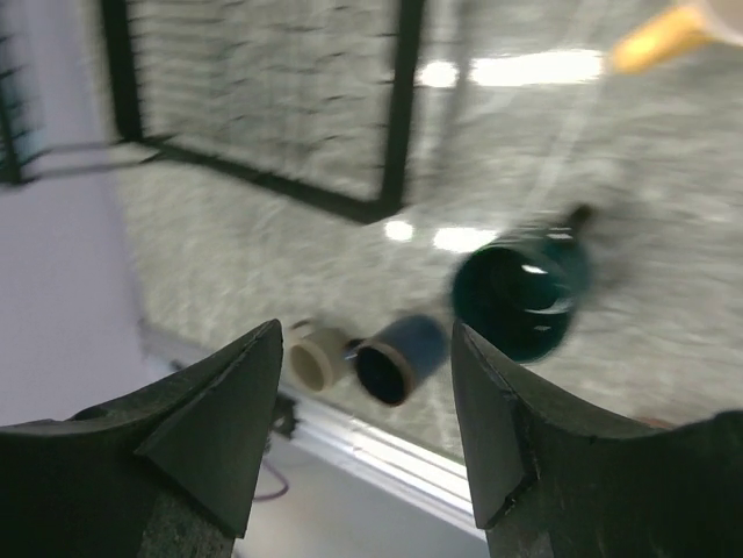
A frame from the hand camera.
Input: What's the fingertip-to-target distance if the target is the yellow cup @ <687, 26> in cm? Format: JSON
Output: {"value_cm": 20.2}
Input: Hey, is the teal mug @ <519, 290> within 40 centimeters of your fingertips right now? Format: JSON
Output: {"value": true}
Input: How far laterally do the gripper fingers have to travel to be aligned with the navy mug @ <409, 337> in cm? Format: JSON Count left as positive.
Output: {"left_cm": -3.1}
